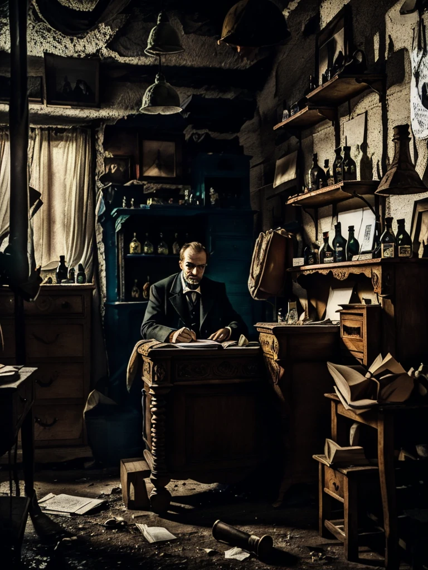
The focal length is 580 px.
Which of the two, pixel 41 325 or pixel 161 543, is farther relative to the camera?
pixel 41 325

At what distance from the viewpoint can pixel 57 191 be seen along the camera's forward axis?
19.8 feet

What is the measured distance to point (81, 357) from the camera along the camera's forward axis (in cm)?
516

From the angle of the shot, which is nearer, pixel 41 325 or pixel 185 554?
pixel 185 554

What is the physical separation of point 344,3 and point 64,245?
3.47 meters

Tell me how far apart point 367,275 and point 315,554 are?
5.21ft

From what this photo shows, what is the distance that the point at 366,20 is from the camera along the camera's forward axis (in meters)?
4.10

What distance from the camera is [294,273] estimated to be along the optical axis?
480cm

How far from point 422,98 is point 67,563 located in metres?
3.22

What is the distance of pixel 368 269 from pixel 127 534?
210 centimetres

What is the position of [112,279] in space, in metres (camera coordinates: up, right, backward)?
(0.05, -1.03, -5.93)

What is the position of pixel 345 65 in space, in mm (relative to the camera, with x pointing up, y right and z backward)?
(1465, 878, -3881)

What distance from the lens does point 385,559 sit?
2793mm

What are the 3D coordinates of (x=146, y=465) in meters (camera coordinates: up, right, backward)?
(-1.21, -0.45, -3.92)

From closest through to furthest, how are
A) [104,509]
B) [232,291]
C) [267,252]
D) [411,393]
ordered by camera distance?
[411,393], [104,509], [267,252], [232,291]

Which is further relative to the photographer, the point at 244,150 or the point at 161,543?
the point at 244,150

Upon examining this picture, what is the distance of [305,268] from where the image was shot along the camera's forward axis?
14.6 ft

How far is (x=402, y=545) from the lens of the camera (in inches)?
115

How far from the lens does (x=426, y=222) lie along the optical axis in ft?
11.3

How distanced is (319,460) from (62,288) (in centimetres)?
287

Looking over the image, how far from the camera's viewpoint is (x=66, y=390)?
5117mm

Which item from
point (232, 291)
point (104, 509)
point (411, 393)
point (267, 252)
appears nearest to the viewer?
point (411, 393)

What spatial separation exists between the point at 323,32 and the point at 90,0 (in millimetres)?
2154
